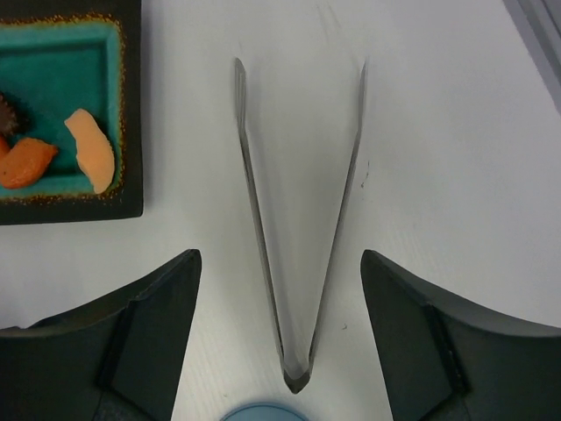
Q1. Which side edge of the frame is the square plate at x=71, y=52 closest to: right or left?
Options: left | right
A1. left

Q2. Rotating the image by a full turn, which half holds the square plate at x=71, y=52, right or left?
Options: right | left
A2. left

